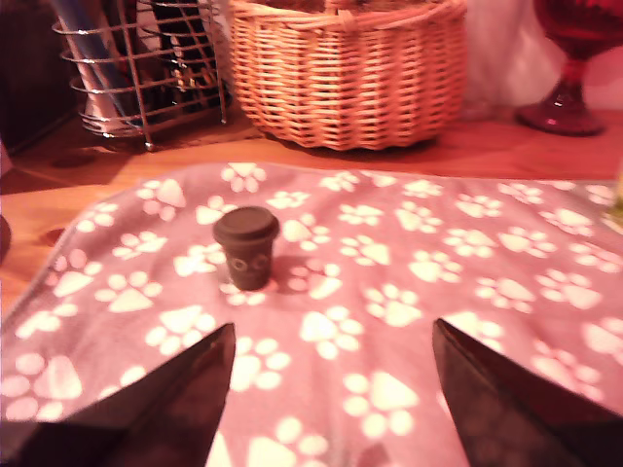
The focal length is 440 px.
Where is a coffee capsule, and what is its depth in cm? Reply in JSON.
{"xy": [246, 247], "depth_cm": 22.7}
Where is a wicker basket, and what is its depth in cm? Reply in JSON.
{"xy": [347, 67], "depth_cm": 34.7}
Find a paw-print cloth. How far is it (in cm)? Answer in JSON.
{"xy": [409, 292], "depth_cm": 25.2}
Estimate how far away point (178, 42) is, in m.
0.41
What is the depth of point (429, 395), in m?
0.20
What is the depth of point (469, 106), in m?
0.52
